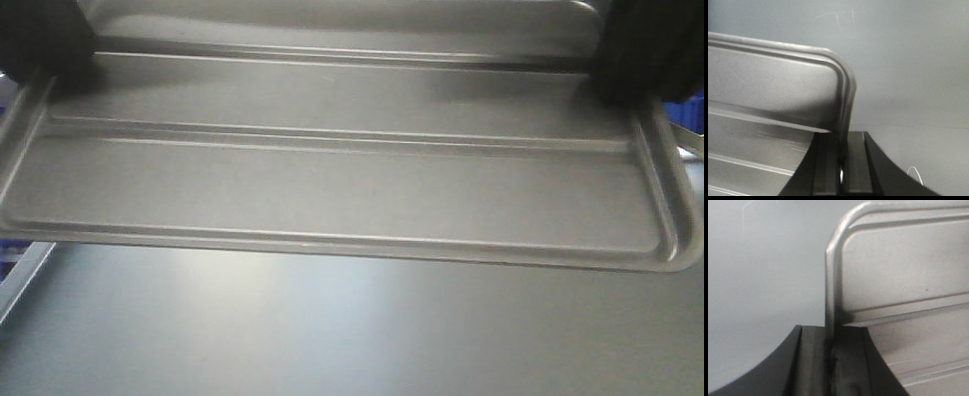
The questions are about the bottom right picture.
[request] Of pixel (893, 257) and pixel (840, 339), which has the smaller depth?
[reply] pixel (840, 339)
[request] distance camera pixel (885, 377)
[centimeters] Digits only.
[reply] 8.5
[request] Depth reading at pixel (955, 281), in centimeters? Digits only.
[reply] 14.7
[request] Which is farther from the spot the photo was taken from, pixel (777, 369) or pixel (836, 245)?
[reply] pixel (836, 245)
[request] Find the distance between pixel (884, 326) and the camera. [centimeters] Digits only.
[reply] 14.3
[request] How far from pixel (893, 257) is pixel (777, 369), in centimeters? Digits only.
[reply] 7.9
